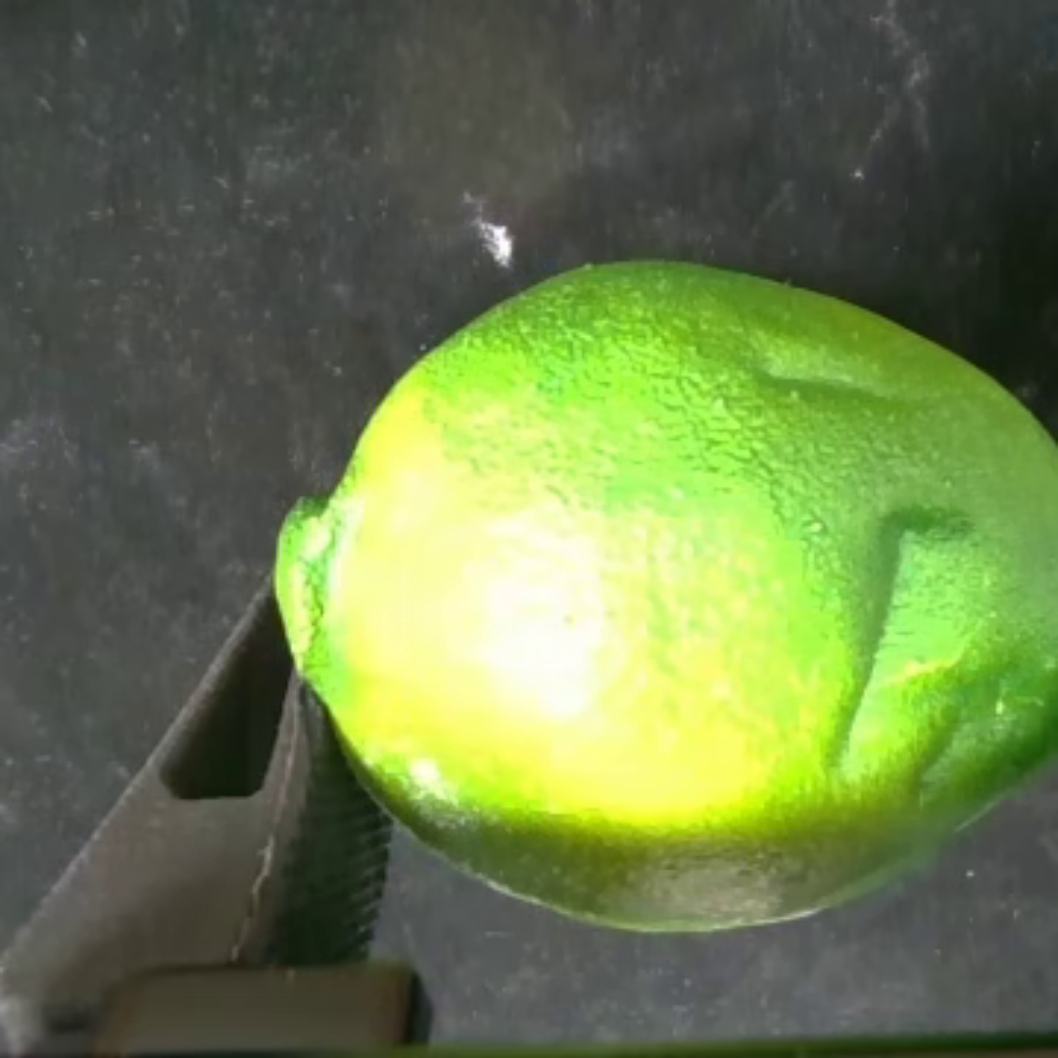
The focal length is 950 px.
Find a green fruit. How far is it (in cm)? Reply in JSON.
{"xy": [689, 568], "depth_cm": 6.7}
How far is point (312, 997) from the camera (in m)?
0.06
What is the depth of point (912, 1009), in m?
0.17
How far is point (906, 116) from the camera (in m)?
0.10
